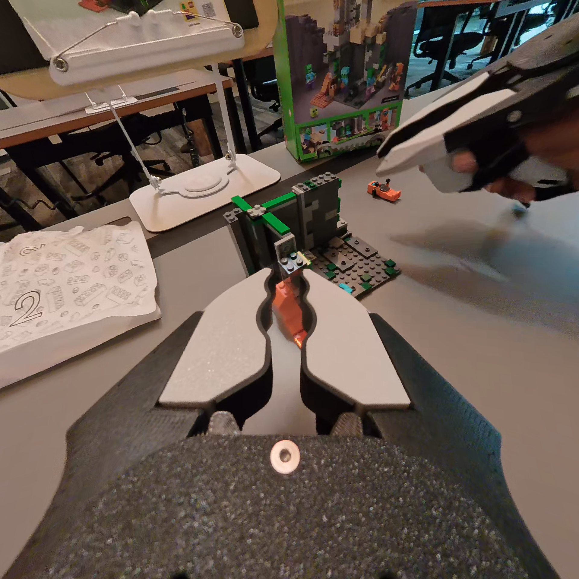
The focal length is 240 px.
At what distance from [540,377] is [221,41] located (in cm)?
45.2

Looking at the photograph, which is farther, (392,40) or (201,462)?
(392,40)

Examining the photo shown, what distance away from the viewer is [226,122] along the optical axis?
387 mm

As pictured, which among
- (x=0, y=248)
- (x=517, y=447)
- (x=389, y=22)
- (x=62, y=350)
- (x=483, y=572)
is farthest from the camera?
(x=389, y=22)

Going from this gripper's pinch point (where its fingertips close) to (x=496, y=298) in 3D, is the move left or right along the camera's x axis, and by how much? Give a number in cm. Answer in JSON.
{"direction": "right", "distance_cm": 18.1}

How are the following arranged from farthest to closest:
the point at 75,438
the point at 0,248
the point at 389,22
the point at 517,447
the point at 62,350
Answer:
1. the point at 389,22
2. the point at 0,248
3. the point at 62,350
4. the point at 75,438
5. the point at 517,447

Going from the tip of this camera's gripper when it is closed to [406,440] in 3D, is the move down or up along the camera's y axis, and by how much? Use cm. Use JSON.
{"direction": "down", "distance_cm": 4.4}

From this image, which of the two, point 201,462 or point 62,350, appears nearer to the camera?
point 201,462

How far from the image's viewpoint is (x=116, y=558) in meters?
0.04

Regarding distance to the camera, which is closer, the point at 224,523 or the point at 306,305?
the point at 224,523

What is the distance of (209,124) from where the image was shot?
63.86 inches

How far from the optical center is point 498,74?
0.593 feet

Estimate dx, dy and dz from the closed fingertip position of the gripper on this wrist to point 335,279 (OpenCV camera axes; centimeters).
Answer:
(4.7, -0.1, 9.9)

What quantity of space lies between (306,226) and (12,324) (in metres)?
0.31

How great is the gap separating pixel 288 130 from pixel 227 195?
175 mm

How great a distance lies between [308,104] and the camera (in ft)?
1.24

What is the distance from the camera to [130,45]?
252 millimetres

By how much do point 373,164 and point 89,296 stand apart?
433mm

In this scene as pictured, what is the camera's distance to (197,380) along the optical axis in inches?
2.69

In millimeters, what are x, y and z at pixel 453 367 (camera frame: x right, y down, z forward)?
(120, 57, 178)

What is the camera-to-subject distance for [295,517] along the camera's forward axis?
0.04 meters

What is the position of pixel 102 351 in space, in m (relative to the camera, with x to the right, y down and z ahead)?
(-0.169, 0.056, 0.220)

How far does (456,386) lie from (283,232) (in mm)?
164

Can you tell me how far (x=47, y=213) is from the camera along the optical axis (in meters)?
2.01

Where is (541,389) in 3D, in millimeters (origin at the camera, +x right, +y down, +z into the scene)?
(169, 67, 162)

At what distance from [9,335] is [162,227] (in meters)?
0.19

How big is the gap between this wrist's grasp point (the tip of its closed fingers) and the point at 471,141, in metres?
0.16
